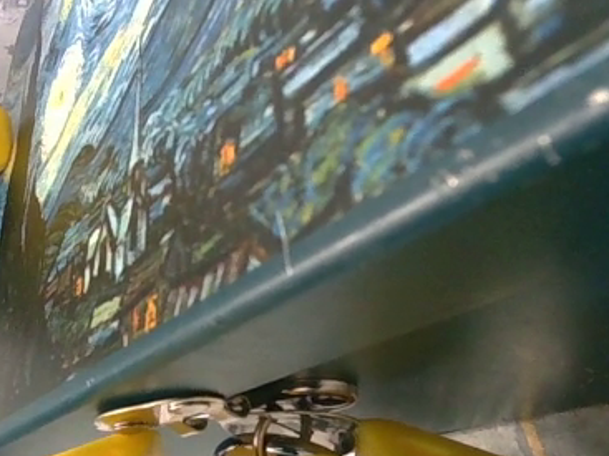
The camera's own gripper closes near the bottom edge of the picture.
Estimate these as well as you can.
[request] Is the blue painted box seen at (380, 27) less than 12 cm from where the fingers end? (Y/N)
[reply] Y
